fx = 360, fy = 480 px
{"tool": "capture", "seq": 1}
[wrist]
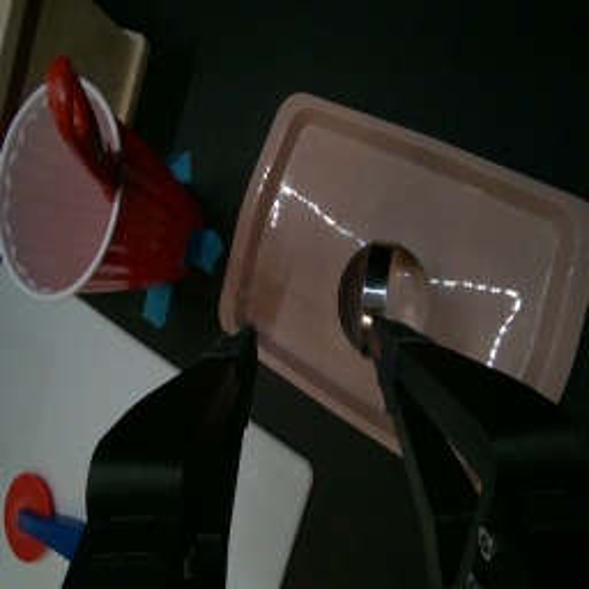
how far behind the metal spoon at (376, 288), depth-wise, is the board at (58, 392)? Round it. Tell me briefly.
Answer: Something like 13 centimeters.
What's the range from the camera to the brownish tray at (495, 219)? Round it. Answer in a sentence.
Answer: The brownish tray at (495, 219) sits about 23 centimeters away.
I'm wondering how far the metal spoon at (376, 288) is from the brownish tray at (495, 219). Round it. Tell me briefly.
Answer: roughly 9 centimeters
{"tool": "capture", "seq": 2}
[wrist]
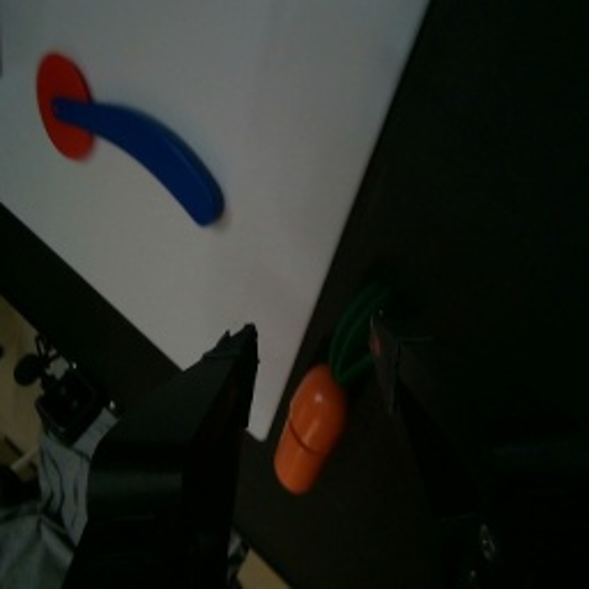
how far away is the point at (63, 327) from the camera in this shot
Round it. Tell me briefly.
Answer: Estimated at 41 centimeters.
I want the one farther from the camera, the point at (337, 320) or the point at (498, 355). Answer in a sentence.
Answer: It's the point at (337, 320).
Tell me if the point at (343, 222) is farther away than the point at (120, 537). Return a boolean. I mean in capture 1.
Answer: true
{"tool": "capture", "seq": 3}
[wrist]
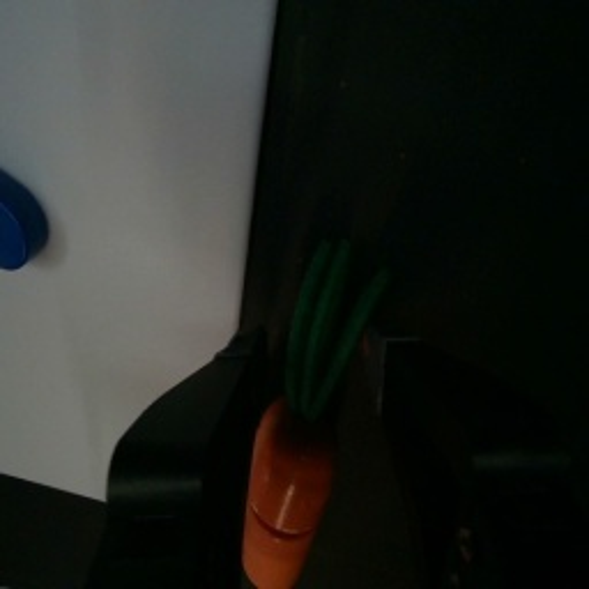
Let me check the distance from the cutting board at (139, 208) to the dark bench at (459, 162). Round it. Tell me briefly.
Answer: Estimated: 12 centimeters.
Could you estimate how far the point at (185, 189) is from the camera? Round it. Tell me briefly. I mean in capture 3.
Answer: 14 centimeters, roughly.
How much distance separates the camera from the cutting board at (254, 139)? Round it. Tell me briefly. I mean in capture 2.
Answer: Estimated at 24 centimeters.
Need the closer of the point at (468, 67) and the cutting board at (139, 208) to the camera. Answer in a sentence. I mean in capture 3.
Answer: The nearer one is the point at (468, 67).
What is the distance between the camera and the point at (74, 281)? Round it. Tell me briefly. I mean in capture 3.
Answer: Depth: 16 centimeters.
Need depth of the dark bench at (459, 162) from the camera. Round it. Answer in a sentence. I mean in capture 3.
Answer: The dark bench at (459, 162) sits about 13 centimeters away.
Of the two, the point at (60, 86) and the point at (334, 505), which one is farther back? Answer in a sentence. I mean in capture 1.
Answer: The point at (334, 505) lies farther out.
